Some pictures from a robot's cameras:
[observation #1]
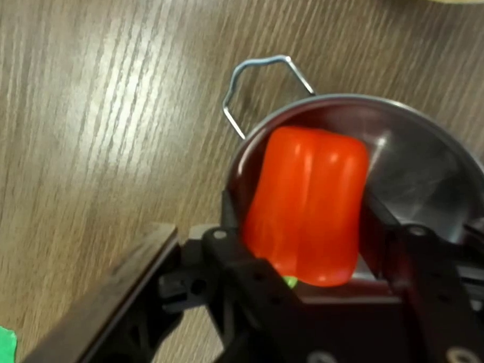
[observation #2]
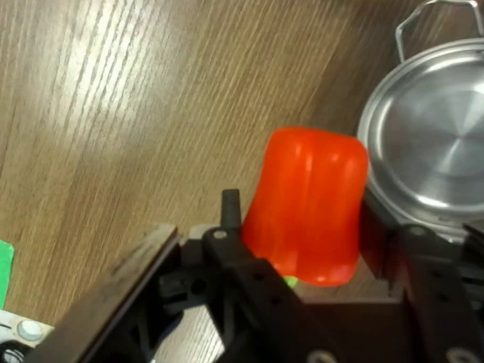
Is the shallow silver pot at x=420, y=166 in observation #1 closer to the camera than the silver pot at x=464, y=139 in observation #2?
Yes
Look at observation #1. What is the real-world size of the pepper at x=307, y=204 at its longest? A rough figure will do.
6 cm
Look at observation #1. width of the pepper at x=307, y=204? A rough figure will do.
4 cm
